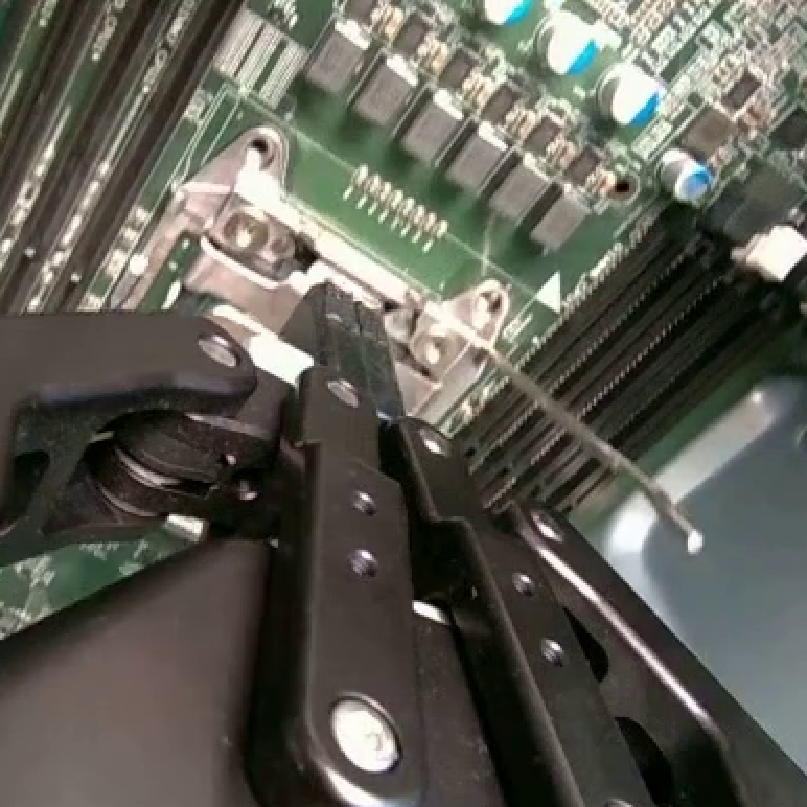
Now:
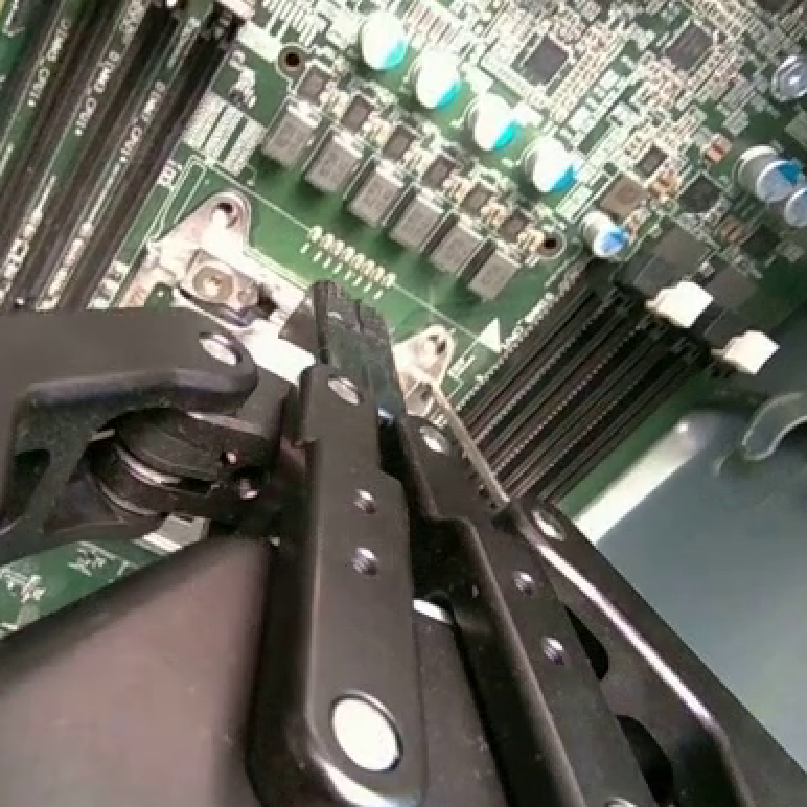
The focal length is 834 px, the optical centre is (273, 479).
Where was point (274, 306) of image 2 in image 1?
[314, 257]
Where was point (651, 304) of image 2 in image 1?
[739, 253]
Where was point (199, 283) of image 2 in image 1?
[230, 231]
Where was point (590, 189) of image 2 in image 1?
[671, 123]
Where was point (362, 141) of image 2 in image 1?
[417, 66]
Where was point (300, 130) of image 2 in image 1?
[347, 53]
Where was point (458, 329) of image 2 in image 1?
[515, 284]
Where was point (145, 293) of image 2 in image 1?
[168, 244]
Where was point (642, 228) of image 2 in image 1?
[727, 169]
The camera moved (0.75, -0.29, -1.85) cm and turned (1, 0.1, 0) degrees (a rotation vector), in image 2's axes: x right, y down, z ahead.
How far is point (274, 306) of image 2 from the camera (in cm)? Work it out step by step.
In image 1: (314, 257)
Lens distortion: small
Without the rotation = (314, 257) rotated by (-1, -0.1, 0) degrees = (312, 273)
Shift in x = 312 - 274 = 38 px
Pixels from centre = 312 - 273 = 39 px
Depth = (focal length × move right - pixels from centre × move ahead) / shift = (834 × 0.75 - 39 × (-1.85)) / 38 = (625.5 - (-72.15)) / 38 = 697.65 / 38 = 18.4 cm
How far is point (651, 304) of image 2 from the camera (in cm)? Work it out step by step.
In image 1: (739, 253)
Lens distortion: small
Without the rotation = (739, 253) rotated by (-1, -0.1, 0) degrees = (735, 269)
Shift in x = 735 - 651 = 84 px
Pixels from centre = 735 - 273 = 462 px
Depth = (focal length × move right - pixels from centre × move ahead) / shift = (834 × 0.75 - 462 × (-1.85)) / 84 = (625.5 - (-854.7)) / 84 = 1480.2 / 84 = 17.6 cm
